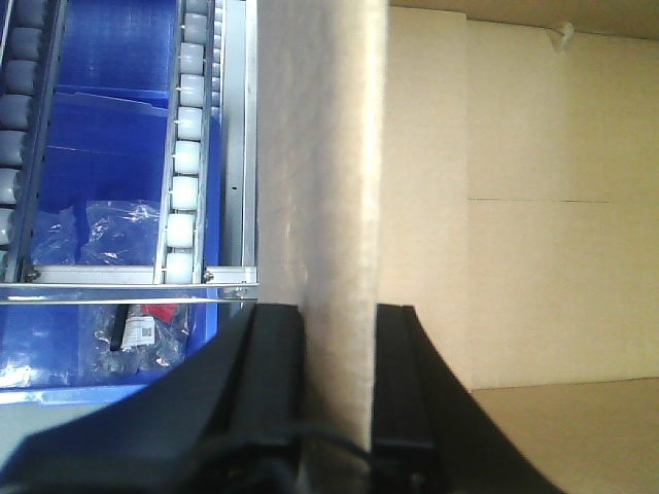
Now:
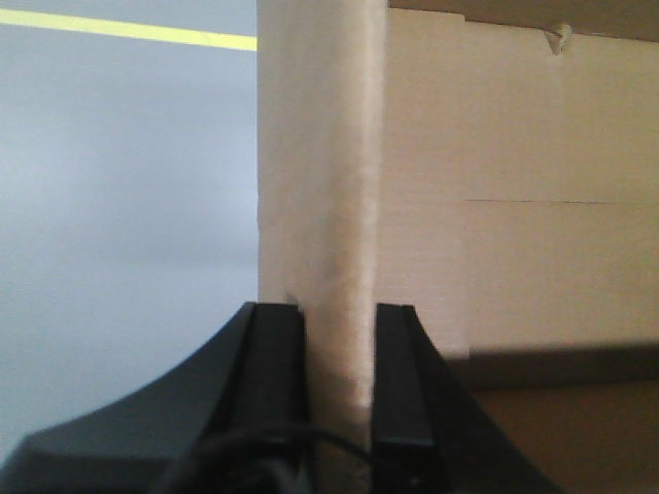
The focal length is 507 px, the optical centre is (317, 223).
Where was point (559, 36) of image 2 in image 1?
[561, 34]
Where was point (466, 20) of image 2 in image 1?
[468, 18]
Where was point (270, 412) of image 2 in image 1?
on the gripper
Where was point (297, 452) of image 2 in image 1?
on the gripper
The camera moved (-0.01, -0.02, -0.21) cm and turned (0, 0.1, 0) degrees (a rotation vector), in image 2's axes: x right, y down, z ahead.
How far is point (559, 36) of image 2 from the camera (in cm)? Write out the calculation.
Same point in image 1: (561, 34)
Lens distortion: small
Without the rotation = (561, 34) rotated by (0, -0.1, 0) degrees = (560, 34)
Parallax in y = 34 − 36 = -2 px, too small to triangulate
Estimated depth ≈ 35.8 cm
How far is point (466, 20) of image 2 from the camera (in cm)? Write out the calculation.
Same point in image 1: (468, 18)
Lens distortion: small
Without the rotation = (468, 18) rotated by (0, -0.1, 0) degrees = (467, 18)
Parallax in y = 18 − 20 = -2 px, too small to triangulate
Estimated depth ≈ 34.2 cm
